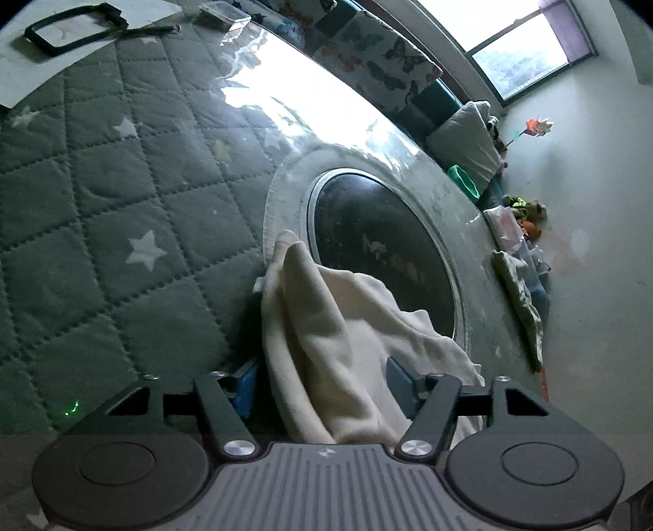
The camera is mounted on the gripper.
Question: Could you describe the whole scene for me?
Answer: A black two-fingered gripper reaches over a shiny surface where a cream cloth lies crumpled beside a dark round panel. A grey quilted cover with white stars is on the left. In the background there are patterned cushions, a window and some small items near a pale wall.

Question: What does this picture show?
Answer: It shows a robot-style gripper close to a crumpled cream cloth on a glossy surface, next to a grey quilted cover with stars.

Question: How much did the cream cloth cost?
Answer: I can't tell its price from a photo.

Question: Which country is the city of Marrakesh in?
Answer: Morocco

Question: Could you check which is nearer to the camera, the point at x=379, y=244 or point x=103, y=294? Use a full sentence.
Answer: For the point at x=379, y=244 versus point x=103, y=294, closer to the camera is point x=103, y=294.

